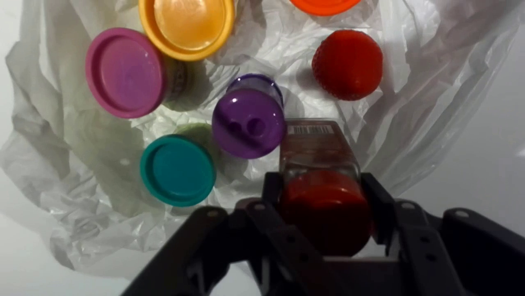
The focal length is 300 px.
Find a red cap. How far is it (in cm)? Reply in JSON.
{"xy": [323, 204], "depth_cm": 13.6}
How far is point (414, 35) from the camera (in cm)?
19.3
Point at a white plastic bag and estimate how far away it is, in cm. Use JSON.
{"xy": [71, 150], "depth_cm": 18.1}
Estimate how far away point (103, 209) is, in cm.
20.3
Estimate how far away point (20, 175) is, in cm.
16.9
